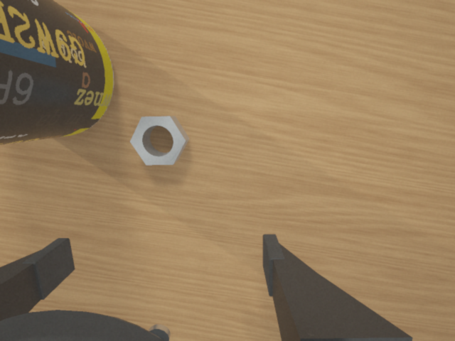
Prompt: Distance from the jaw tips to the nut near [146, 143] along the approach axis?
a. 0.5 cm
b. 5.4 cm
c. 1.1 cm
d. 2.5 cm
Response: d.

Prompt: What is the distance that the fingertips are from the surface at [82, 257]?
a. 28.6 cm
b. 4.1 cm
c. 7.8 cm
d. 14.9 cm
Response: c.

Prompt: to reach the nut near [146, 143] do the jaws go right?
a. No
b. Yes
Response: a.

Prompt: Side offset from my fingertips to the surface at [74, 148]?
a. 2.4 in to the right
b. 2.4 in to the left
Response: b.

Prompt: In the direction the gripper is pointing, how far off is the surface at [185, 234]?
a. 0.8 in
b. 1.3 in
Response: b.

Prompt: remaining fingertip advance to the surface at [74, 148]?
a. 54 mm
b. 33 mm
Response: b.

